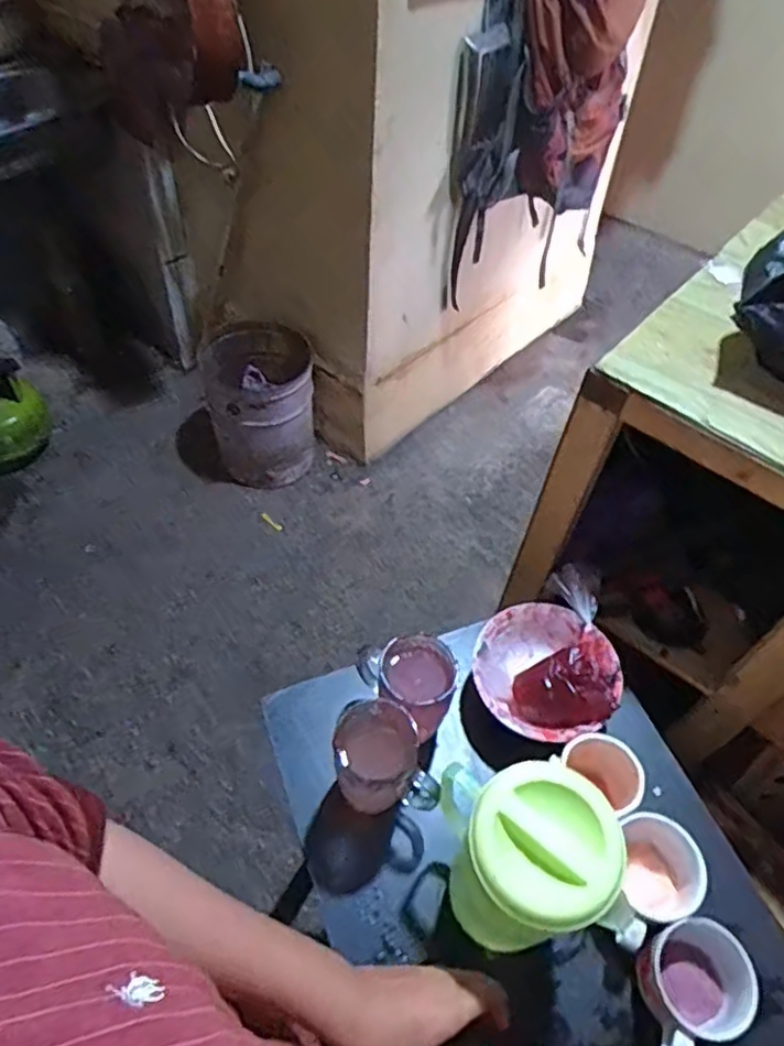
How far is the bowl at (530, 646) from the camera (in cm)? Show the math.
Edge pixels: (472, 662), (617, 662)
Real size ≈ 15.7 cm
Size in pixels = 617 − 472 = 145 px
Focal length ≈ 680 px
Distance = focal length × real size ÷ size in pixels = 680 × 15.7 ÷ 145 = 73.6 cm
